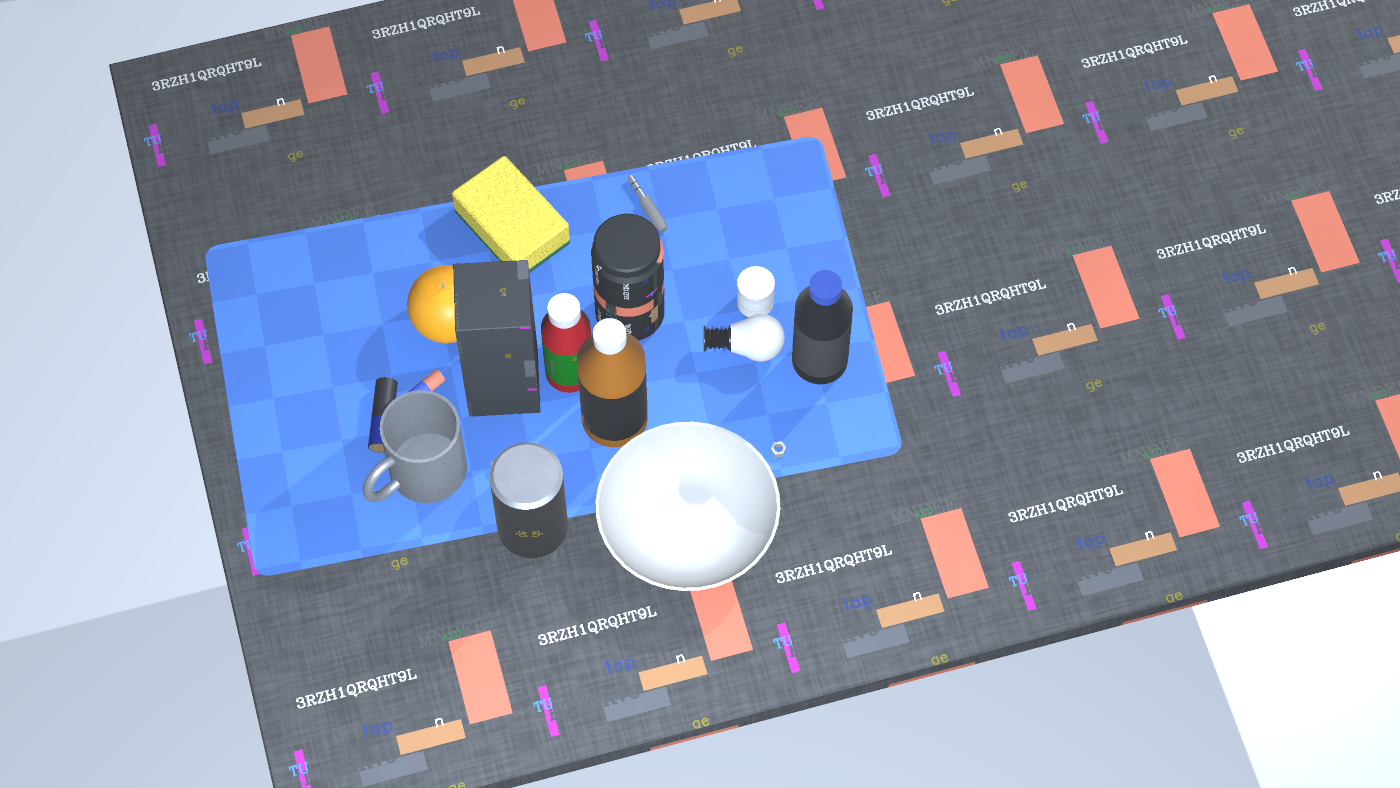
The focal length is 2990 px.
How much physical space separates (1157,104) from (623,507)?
69.2cm

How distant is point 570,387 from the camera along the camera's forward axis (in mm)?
2838

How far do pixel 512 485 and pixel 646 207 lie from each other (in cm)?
38.3

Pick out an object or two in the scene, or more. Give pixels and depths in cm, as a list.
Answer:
- bottle (612, 384): 270.8 cm

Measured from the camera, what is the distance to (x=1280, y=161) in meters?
2.96

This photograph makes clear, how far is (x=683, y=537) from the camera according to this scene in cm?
277.8

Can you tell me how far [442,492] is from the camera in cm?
278.5

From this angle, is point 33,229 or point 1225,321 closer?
point 1225,321

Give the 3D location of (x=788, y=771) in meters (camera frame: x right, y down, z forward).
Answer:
(0.106, 0.452, 3.577)

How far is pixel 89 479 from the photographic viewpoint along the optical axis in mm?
3744

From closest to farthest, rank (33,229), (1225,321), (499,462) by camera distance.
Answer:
(499,462), (1225,321), (33,229)

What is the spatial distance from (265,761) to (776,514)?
1076 millimetres

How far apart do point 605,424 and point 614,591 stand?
15.5 cm

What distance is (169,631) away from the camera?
3656 millimetres

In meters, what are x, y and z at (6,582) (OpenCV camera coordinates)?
(-0.855, 0.232, 3.684)

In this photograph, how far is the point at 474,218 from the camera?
113.76 inches

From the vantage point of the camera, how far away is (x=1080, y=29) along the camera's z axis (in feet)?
9.93

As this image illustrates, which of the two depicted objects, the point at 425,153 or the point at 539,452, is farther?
the point at 425,153
